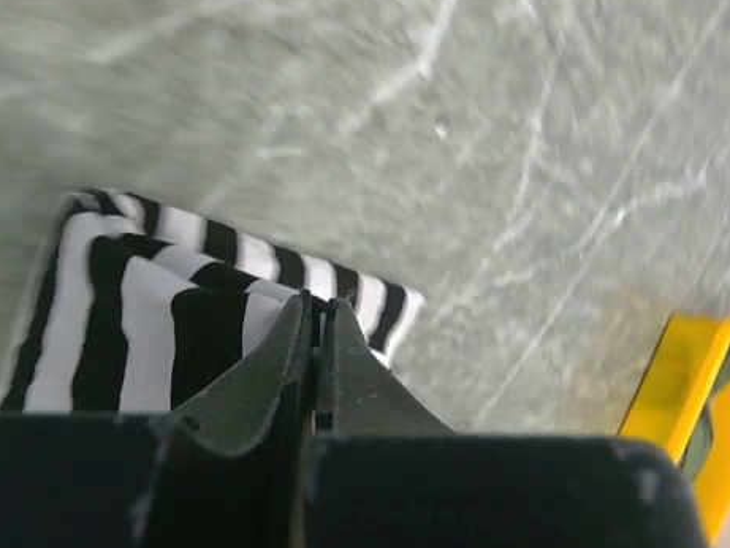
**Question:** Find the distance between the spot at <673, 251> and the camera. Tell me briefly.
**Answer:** Around 23.8 inches.

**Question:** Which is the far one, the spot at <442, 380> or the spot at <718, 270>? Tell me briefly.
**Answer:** My answer is the spot at <718, 270>.

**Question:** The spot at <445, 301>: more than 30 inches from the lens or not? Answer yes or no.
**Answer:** No.

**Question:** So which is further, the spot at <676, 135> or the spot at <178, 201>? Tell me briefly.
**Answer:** That would be the spot at <676, 135>.

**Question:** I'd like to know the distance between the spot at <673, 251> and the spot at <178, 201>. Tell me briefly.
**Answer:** About 19.8 inches, straight-line.

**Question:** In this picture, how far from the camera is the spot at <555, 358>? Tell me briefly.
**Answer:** Around 20.7 inches.

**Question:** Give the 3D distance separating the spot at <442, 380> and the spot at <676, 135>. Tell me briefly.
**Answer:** Approximately 12.2 inches.

